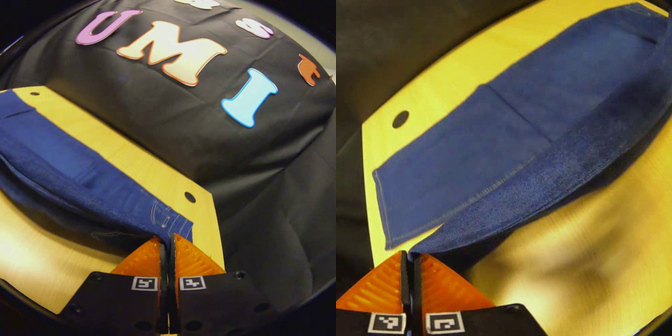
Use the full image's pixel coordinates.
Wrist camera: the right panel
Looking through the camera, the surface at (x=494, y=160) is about 33 cm away.
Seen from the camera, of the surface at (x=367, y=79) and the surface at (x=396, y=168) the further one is the surface at (x=367, y=79).
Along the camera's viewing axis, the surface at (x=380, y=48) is 44 cm out.
